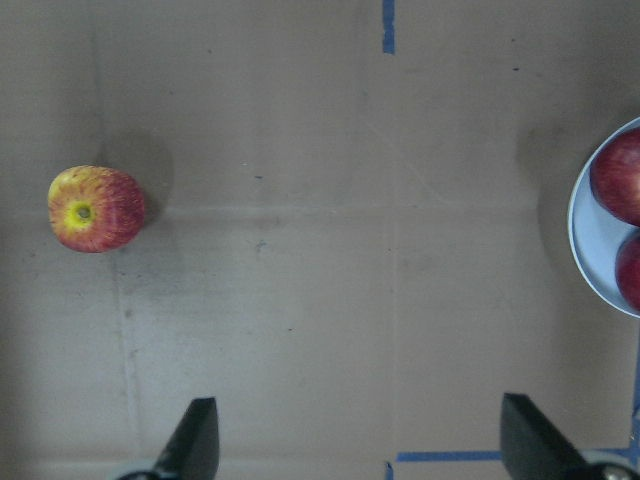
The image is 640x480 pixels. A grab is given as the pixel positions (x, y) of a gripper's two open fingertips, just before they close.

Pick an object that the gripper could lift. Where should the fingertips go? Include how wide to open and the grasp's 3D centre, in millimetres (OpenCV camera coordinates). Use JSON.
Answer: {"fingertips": [[73, 162], [135, 250]], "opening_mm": 86, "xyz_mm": [-178, -27, 380]}

